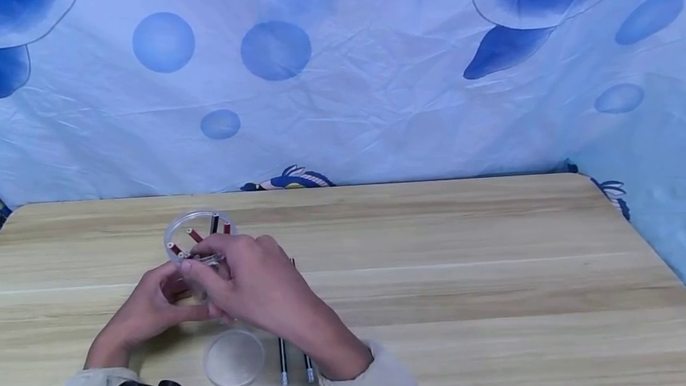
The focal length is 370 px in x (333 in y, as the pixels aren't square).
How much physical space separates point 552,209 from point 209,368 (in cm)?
57.9

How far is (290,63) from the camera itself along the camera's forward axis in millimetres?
481

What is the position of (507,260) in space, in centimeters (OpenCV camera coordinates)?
(23.7, 11.1, 57.8)

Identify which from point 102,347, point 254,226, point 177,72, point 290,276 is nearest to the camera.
point 290,276

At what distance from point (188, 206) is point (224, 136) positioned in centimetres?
16.3

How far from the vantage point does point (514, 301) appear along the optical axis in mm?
536

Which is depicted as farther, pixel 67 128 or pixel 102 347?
pixel 67 128

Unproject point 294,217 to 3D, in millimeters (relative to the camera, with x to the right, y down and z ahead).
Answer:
(-81, 46, 610)

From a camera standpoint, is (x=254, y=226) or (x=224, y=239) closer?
(x=224, y=239)

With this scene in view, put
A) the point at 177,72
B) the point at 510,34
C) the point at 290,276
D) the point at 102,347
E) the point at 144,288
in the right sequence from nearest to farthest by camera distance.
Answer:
the point at 290,276
the point at 102,347
the point at 144,288
the point at 177,72
the point at 510,34

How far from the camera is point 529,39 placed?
50.9cm

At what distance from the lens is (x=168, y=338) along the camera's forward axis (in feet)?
1.43

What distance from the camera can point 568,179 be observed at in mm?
713

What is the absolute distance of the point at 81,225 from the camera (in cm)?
55.6

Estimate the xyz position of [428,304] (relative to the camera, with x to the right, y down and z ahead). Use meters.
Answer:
(0.116, 0.170, 0.525)

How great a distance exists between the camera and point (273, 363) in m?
0.43

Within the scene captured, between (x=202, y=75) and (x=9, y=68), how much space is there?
22.4cm

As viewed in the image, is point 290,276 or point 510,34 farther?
point 510,34

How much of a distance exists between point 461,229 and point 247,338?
14.48 inches

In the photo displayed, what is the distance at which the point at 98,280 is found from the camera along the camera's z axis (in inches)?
18.98

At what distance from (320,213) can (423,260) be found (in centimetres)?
18.0

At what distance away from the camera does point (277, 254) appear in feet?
1.02

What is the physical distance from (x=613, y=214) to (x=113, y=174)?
2.639ft
